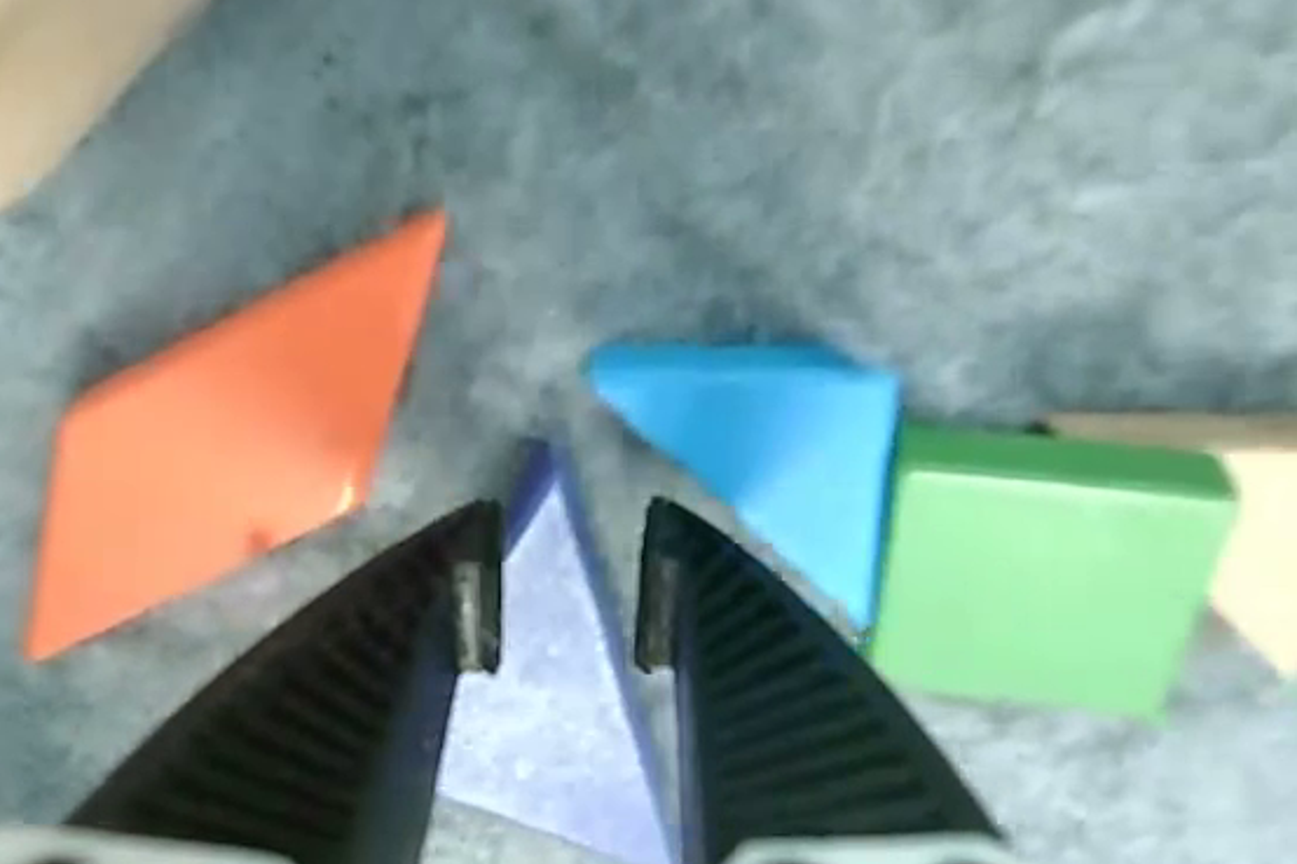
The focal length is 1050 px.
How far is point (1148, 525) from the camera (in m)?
0.114
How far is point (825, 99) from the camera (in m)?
0.113
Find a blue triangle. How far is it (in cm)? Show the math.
Location: (771, 443)
Edges: (721, 500), (847, 358)
Size in pixels = √((847 − 721)² + (500 − 358)²) = 190 px
Physical size ≈ 2.1 cm
Depth = focal length × physical size / size in pixels = 1050 × 2.1 / 190 = 11.6 cm
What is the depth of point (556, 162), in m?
0.115
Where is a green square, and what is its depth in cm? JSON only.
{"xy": [1050, 558], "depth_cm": 11.8}
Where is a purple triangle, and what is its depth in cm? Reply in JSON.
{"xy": [553, 677], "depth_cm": 13.4}
